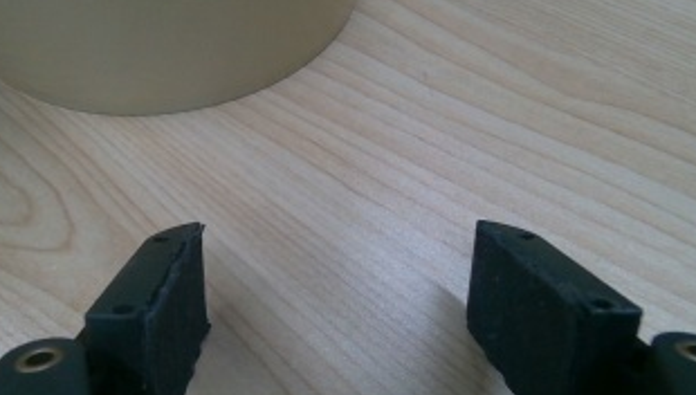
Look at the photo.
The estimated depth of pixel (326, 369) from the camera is 10.0 centimeters.
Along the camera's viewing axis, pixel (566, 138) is 14.2 centimeters out.
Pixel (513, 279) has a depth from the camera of 7.9 centimeters.
